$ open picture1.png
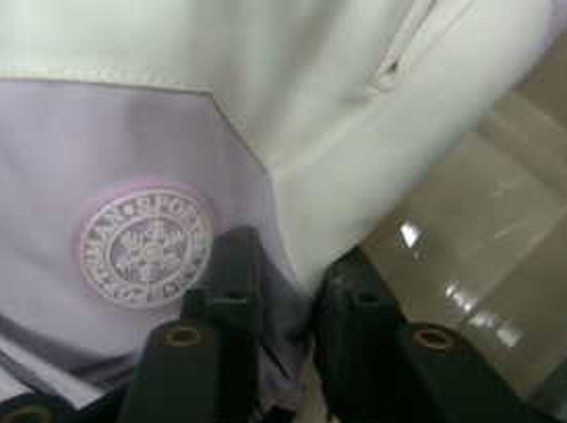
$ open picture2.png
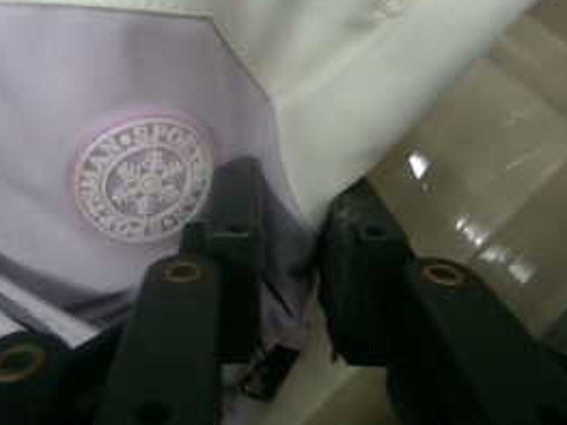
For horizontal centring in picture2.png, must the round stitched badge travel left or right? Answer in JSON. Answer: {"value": "right"}
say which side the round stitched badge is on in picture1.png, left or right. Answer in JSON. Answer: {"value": "left"}
